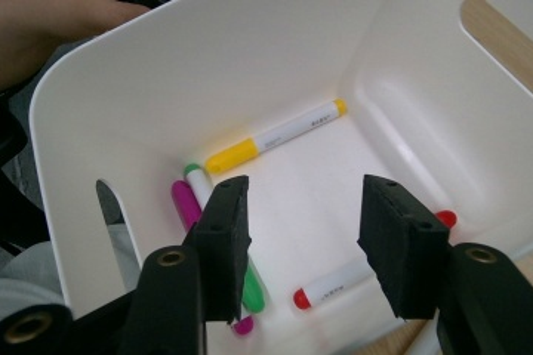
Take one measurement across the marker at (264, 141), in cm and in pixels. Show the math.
Actual size ~ 13.2 cm
Edges: (206, 169), (344, 104)
Apparent size = sqrt((344 - 206)**2 + (169 - 104)**2) = 153 px
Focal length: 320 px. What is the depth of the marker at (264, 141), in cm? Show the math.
Depth = focal length * actual size / apparent size = 320 * 13.2 / 153 = 27.6 cm
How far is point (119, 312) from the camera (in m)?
0.061
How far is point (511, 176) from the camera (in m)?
0.232
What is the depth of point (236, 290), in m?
0.076
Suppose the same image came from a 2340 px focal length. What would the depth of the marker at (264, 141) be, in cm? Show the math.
Depth = focal length * actual size / apparent size = 2340 * 13.2 / 153 = 201.9 cm
